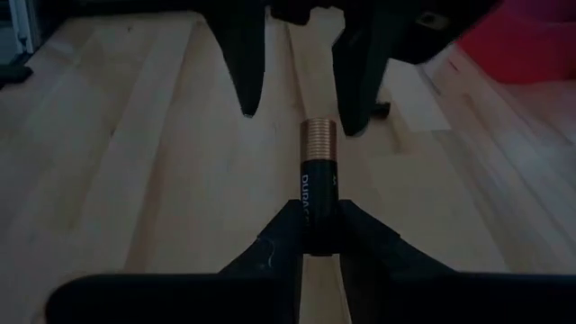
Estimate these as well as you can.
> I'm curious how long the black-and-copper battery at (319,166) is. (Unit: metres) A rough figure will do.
Around 0.05 metres.
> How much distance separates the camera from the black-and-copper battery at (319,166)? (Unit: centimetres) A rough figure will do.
Around 10 centimetres.
